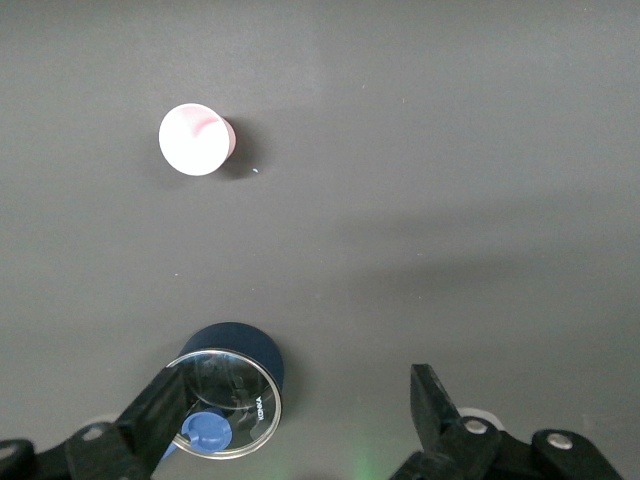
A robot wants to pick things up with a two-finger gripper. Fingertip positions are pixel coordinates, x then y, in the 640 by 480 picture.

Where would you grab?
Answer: [[198, 98], [209, 177]]

